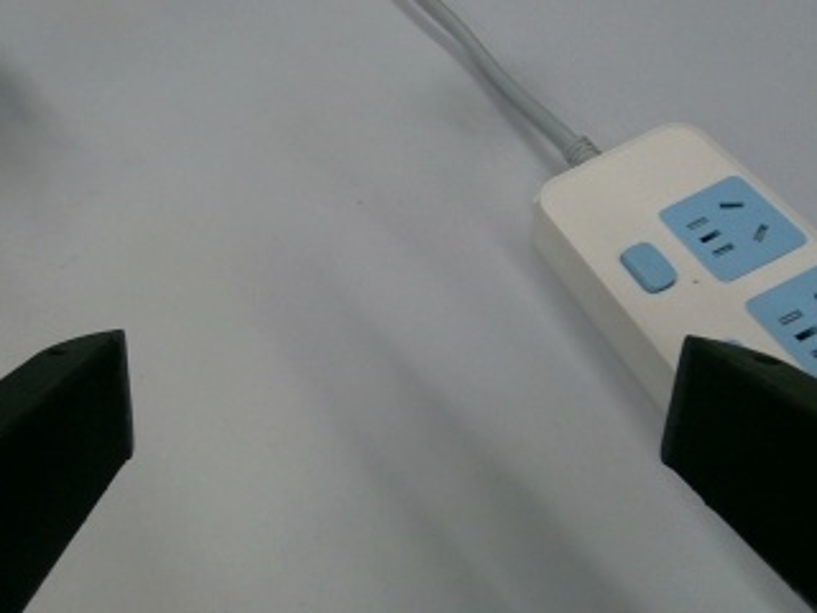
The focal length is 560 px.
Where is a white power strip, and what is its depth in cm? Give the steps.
Position in the image: (682, 254)
Edge pixels: (641, 377), (790, 209)
Size in the image = √((790 − 641)² + (377 − 209)²) = 225 px
Actual size ≈ 7.7 cm
Distance = focal length × actual size ÷ size in the image = 560 × 7.7 ÷ 225 = 19.2 cm
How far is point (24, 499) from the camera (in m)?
0.066
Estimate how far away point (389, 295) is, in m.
0.237
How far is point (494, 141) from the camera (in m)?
0.260
